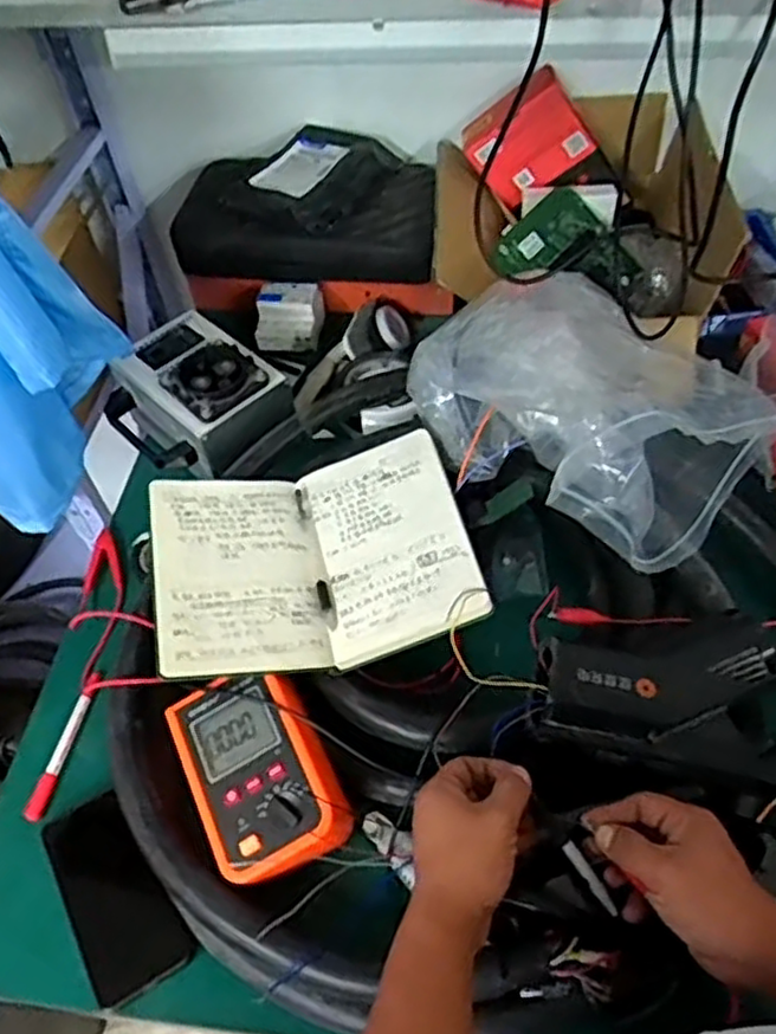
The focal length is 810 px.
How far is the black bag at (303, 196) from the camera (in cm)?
102.1
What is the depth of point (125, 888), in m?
0.653
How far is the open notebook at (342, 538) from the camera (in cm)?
72.7
